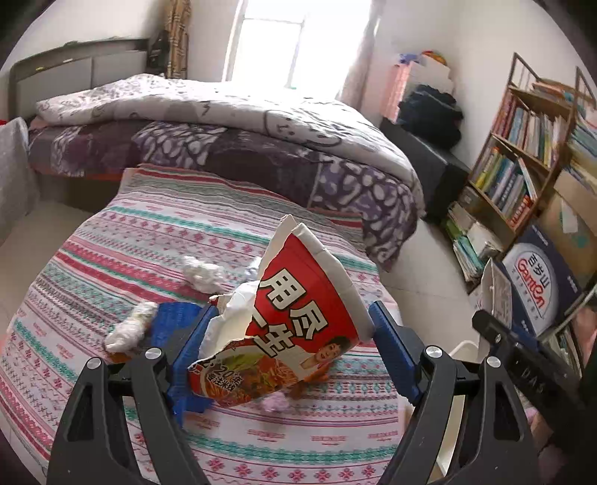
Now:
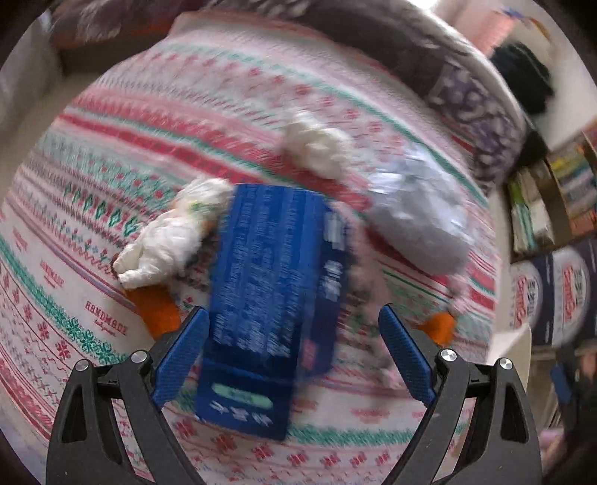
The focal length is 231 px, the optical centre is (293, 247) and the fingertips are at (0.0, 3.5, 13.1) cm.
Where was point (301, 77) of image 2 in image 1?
[198, 227]
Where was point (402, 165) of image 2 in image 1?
[246, 275]
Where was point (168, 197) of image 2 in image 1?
[128, 313]
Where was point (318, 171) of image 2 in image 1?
[202, 290]
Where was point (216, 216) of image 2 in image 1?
[149, 320]
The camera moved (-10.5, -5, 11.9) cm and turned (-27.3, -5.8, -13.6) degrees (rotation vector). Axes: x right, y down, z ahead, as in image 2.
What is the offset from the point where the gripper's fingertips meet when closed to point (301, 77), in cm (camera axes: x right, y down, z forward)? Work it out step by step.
In image 1: (198, 227)
Lens distortion: too large to triangulate
Estimated depth ≈ 20.8 cm
Right of the camera ≈ 0.9 cm
Down from the camera ≈ -19.1 cm
Offset = (right, down, depth) - fingertips = (0.9, -19.1, 20.8) - (0.0, 3.5, 13.1) = (0.9, -22.6, 7.7) cm
Between the fingers? no
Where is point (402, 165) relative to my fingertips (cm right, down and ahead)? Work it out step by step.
In image 1: (246, 275)
Lens distortion: too large to triangulate
Estimated depth ≈ 15.1 cm
Right of the camera ≈ 8.2 cm
Down from the camera ≈ -6.2 cm
Offset = (right, down, depth) - fingertips = (8.2, -6.2, 15.1) - (0.0, 3.5, 13.1) = (8.2, -9.7, 2.0) cm
Between the fingers? no
